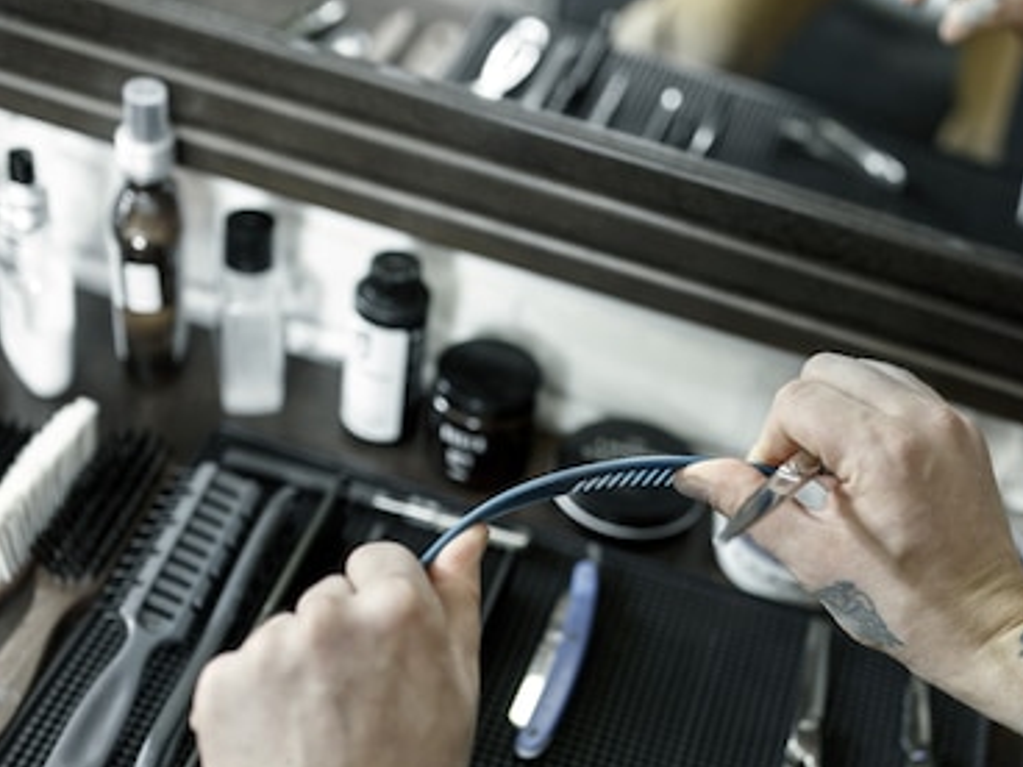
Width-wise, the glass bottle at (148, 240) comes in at 32 mm.
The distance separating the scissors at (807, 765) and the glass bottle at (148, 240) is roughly 401 mm.
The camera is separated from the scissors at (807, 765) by 1133 mm.
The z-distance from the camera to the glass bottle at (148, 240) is 1178 mm.
